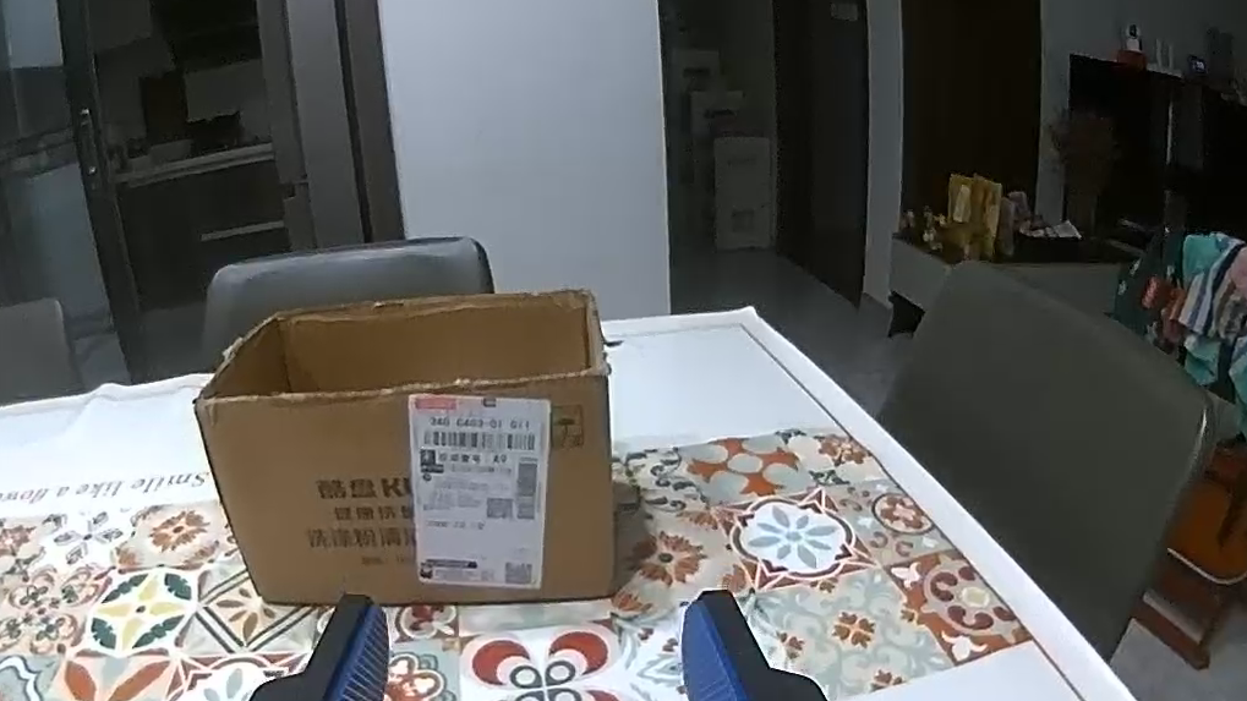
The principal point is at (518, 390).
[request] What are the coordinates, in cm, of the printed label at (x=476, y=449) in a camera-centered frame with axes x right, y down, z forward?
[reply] (-2.9, 2.0, 39.6)
